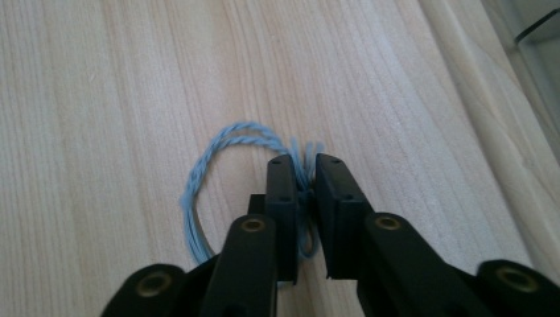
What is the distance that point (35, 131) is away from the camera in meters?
0.12

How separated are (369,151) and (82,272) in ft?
0.40

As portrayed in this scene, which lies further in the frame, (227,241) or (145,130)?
(145,130)

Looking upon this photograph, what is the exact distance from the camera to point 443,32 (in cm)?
12.3

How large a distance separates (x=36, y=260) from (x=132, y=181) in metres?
0.05

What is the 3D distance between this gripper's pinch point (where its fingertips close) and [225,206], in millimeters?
33

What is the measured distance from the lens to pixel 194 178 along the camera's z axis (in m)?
0.11

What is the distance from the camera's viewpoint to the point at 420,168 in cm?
11.4

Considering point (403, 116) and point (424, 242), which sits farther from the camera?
point (403, 116)

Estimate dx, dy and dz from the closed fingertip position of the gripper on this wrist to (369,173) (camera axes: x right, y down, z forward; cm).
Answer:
(2.7, 0.0, 0.1)

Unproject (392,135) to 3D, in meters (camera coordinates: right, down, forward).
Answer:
(0.046, -0.009, 0.116)

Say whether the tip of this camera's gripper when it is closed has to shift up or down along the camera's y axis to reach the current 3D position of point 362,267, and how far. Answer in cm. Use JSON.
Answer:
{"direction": "down", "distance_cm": 2.0}

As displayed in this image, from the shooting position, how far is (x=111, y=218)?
4.42 inches

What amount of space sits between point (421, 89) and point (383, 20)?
3.5cm

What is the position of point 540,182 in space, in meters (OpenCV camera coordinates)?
(0.103, 0.010, 0.112)

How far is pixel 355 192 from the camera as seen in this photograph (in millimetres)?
74

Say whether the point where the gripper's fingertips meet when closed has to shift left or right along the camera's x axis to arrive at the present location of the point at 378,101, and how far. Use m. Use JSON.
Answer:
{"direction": "right", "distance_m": 0.032}

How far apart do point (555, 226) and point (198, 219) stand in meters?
0.14

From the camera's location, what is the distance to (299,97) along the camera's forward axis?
0.12 m

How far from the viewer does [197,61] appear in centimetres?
12.2

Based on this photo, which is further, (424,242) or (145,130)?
(145,130)

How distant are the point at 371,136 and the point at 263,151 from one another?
1.74 inches

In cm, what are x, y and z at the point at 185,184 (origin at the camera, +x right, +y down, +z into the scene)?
(-3.7, 1.0, 11.4)

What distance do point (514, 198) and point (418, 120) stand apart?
47 mm

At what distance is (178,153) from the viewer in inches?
4.57
